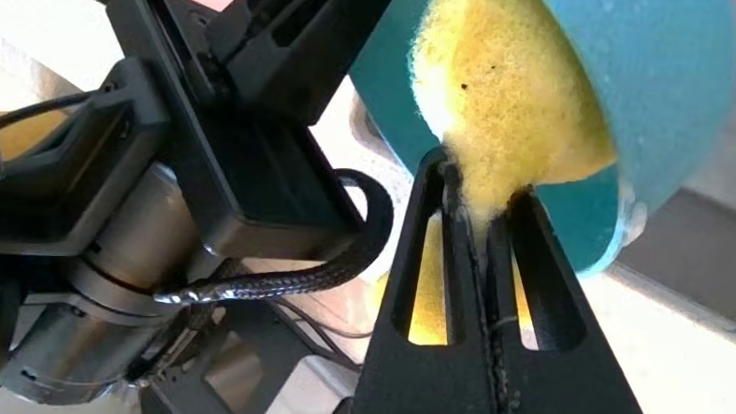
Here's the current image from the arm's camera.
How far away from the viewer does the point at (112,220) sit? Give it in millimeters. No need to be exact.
Approx. 184 mm.

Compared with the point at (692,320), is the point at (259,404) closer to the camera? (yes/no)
No.

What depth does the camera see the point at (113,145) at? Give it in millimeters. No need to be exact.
Approx. 171 mm.

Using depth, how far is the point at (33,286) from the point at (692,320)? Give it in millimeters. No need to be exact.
Approx. 306 mm.

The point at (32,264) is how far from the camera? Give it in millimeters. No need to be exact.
Approx. 193 mm.

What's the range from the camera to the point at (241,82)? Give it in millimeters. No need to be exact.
Approx. 173 mm.

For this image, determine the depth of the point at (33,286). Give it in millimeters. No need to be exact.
Approx. 194 mm.

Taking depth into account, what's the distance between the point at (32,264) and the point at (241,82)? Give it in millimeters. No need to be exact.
Approx. 87 mm.

